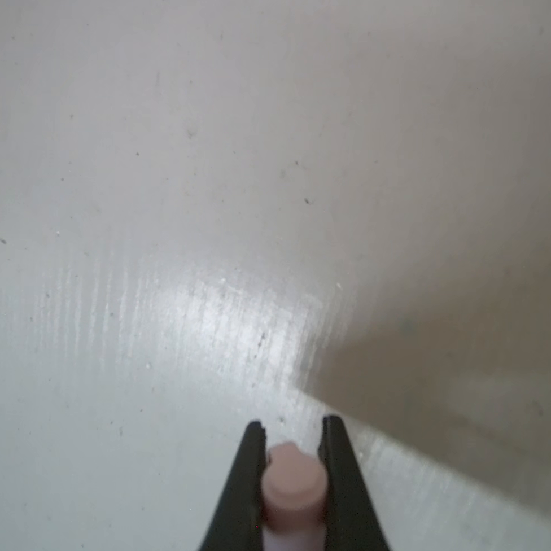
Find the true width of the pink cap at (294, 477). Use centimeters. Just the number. 1.2
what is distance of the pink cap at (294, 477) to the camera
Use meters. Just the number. 0.072
